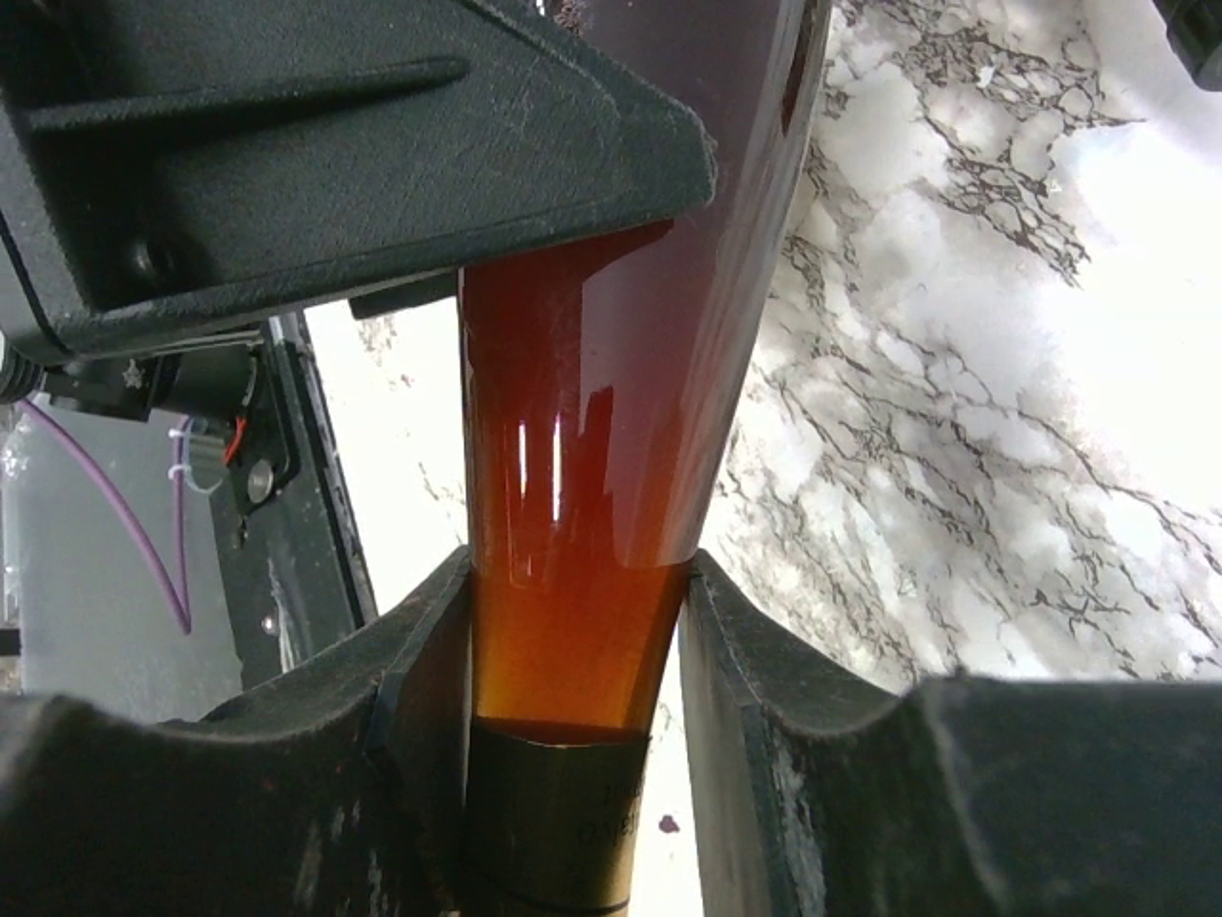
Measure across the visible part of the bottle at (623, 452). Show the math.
Real span ~ 4.2 cm
Endpoints: (464, 415), (715, 474)
Apparent span = sqrt((715 - 464)**2 + (474 - 415)**2) = 258 px
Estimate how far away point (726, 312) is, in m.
0.118
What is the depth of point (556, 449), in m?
0.114
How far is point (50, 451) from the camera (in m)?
0.798
